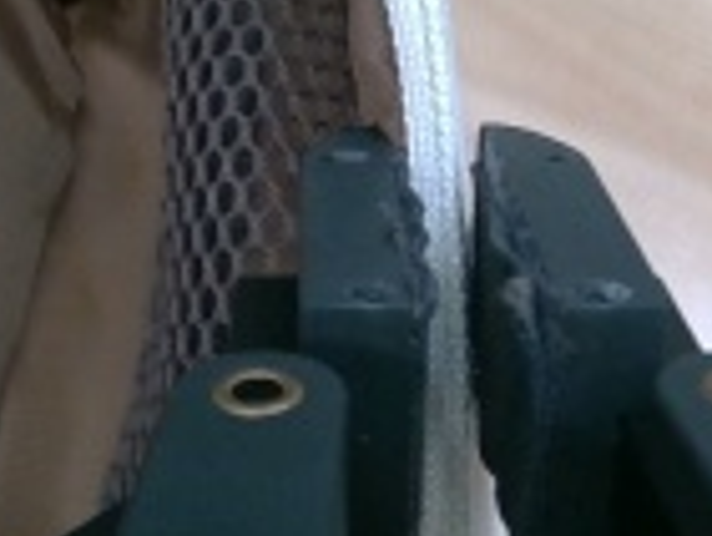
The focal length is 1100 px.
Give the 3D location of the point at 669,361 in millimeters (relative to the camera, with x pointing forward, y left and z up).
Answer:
(77, -22, -6)

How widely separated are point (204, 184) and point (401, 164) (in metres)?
0.040

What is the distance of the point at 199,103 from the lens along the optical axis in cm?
13.3

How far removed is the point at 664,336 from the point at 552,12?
0.529 ft

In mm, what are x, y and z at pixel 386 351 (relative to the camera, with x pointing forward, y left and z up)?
(77, -2, -6)

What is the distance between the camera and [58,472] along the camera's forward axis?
19.8cm

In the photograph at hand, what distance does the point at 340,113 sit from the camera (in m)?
0.117

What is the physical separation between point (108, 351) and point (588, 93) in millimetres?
107

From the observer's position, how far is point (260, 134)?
12.2cm

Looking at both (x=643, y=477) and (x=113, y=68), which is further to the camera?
(x=113, y=68)

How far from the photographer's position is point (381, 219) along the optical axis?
0.283 feet

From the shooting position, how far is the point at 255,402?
72mm

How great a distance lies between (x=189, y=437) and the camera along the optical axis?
2.63 inches

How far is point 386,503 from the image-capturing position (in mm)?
80

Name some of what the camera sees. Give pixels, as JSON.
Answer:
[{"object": "dark brown mesh pocket", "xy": [229, 88]}]

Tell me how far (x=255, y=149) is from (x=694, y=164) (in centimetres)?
12.2
